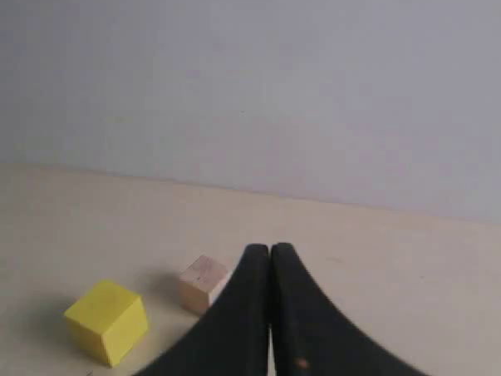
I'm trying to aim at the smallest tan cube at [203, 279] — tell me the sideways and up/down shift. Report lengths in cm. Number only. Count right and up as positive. [-7.3, -24.5]
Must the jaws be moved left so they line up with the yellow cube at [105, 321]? yes
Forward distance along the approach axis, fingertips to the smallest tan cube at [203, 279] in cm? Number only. 32.9
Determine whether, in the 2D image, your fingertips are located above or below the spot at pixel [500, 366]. above
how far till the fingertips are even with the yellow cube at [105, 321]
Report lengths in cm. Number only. 25.9
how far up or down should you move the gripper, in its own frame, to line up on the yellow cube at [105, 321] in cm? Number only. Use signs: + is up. -24.5
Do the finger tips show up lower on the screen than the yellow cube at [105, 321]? no
